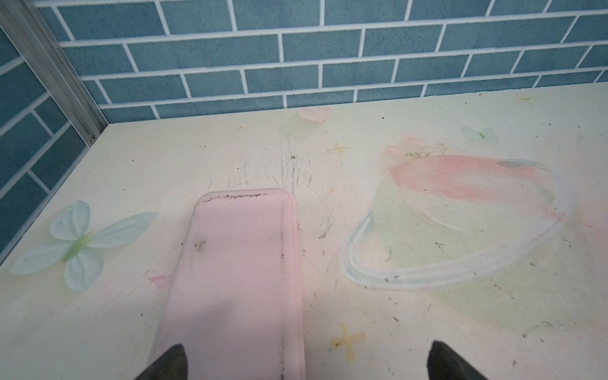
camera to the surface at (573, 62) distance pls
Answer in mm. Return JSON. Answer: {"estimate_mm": 456}
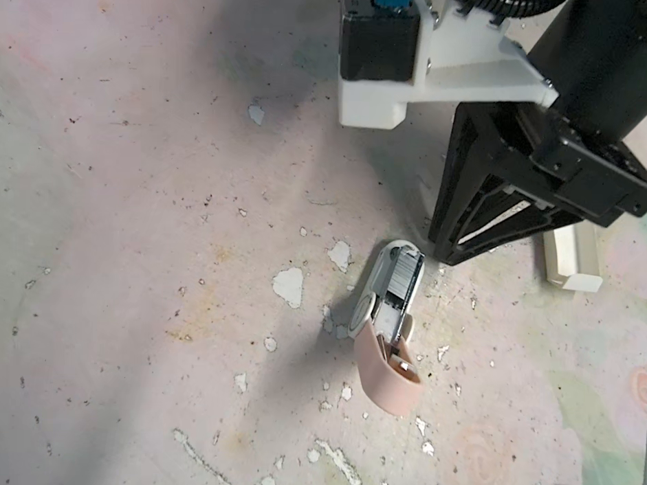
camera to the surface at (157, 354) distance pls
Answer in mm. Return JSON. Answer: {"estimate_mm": 226}
